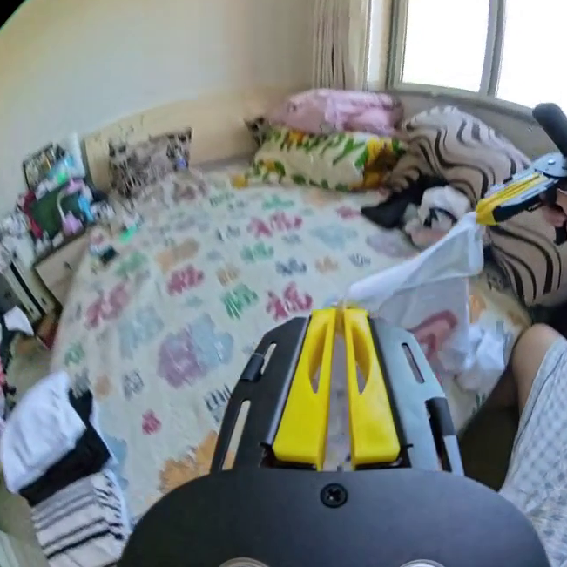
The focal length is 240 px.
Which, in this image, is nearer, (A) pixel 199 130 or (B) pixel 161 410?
(B) pixel 161 410

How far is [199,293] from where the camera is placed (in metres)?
0.644

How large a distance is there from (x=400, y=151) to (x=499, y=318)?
957 millimetres

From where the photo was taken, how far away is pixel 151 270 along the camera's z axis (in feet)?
2.531

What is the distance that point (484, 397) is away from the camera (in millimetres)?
346

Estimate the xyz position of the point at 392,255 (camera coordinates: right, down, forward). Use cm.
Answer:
(31.1, -8.5, 65.8)

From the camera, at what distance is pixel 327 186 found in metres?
1.089

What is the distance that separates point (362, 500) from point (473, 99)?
136.9 cm

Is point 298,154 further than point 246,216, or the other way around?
point 298,154

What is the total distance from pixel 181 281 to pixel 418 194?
827mm

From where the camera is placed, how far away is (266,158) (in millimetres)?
1307

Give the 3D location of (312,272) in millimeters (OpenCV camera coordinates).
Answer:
(74, -30, 641)

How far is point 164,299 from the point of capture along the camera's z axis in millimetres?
652

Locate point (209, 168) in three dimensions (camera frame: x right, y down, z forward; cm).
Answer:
(-55.6, -80.9, 164.6)

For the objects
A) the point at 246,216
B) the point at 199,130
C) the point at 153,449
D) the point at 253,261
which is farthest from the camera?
the point at 199,130

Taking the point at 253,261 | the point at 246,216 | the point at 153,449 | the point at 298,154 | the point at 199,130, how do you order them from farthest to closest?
1. the point at 199,130
2. the point at 298,154
3. the point at 246,216
4. the point at 253,261
5. the point at 153,449

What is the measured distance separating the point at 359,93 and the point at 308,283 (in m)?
1.139

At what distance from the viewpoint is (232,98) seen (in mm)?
1516

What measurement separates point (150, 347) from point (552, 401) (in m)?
0.816

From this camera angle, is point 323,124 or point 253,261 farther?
point 323,124

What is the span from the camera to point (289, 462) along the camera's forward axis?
0.190 feet

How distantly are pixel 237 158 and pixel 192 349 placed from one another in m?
1.600

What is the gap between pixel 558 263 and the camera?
12.64 inches
